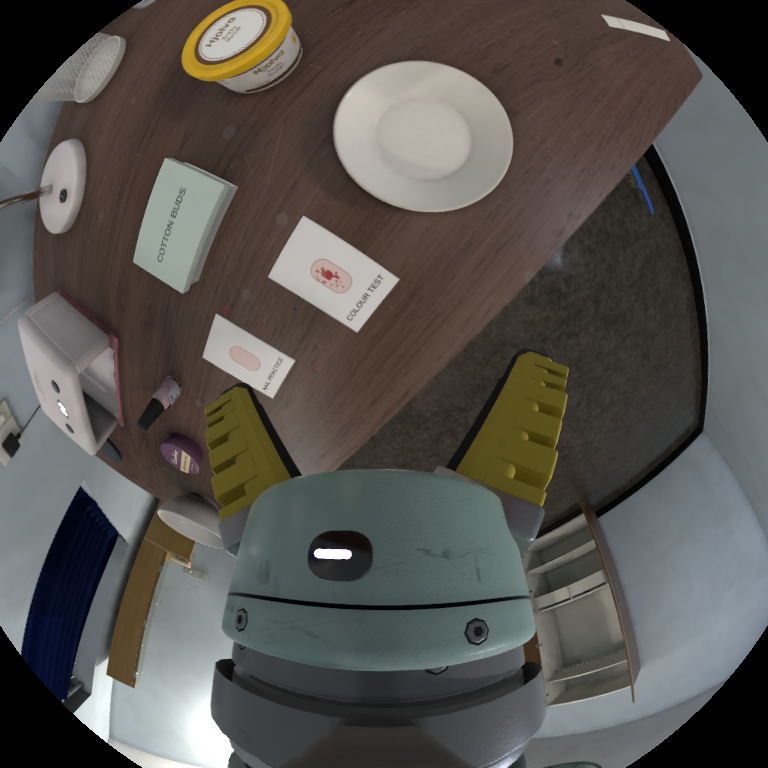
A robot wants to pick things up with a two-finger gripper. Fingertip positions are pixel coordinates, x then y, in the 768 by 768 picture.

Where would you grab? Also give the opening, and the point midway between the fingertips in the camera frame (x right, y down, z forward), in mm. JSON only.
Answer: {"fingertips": [[140, 399], [174, 412]], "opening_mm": 51, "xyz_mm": [-235, 23, 214]}

